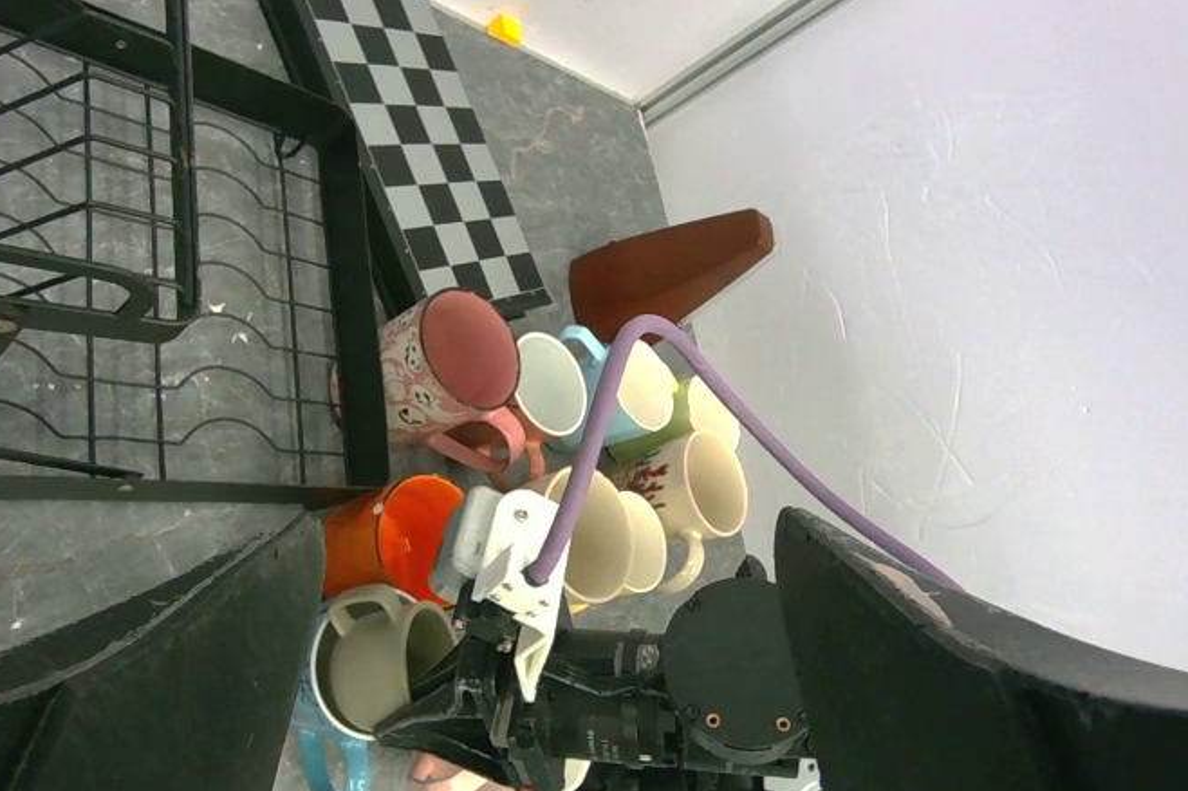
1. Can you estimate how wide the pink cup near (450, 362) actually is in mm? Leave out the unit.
89
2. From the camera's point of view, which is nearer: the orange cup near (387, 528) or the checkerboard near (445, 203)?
orange cup
